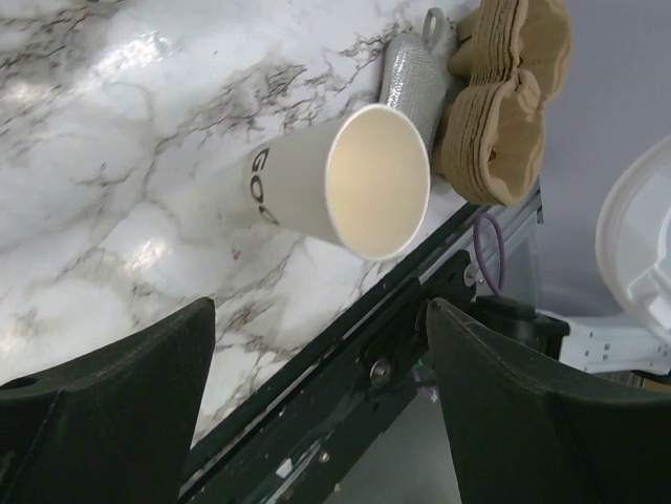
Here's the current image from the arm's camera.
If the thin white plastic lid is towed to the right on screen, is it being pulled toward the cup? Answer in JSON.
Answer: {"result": "no"}
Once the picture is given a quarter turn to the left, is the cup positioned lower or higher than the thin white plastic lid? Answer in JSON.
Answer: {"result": "lower"}
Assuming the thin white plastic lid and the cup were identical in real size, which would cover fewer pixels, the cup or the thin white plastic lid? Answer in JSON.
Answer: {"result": "the cup"}
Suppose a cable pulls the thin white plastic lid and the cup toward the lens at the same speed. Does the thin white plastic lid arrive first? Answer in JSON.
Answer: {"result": "yes"}
